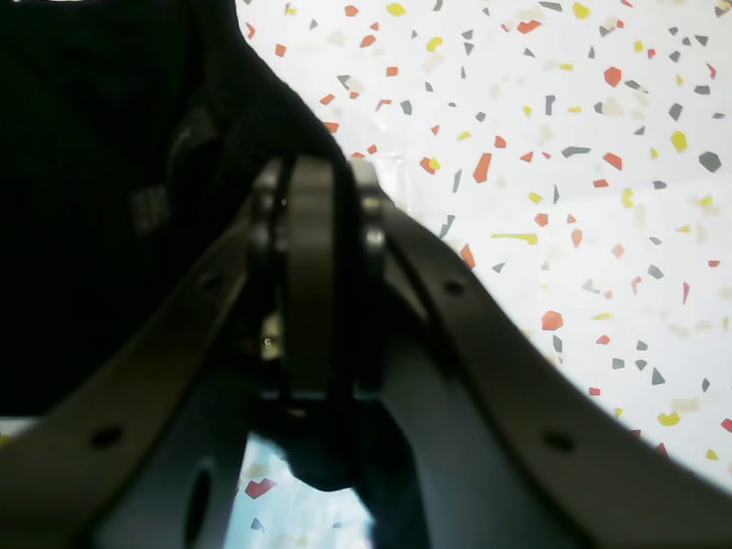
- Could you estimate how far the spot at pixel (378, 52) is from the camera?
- Approx. 34.2 cm
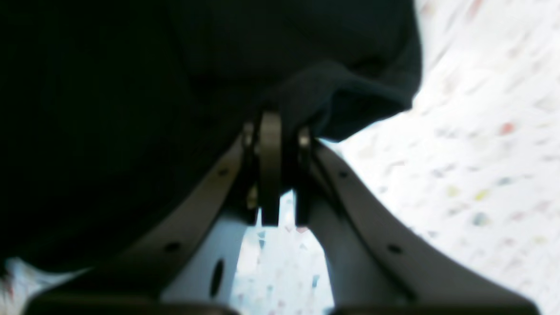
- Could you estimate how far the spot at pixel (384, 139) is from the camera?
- Approx. 22.9 cm
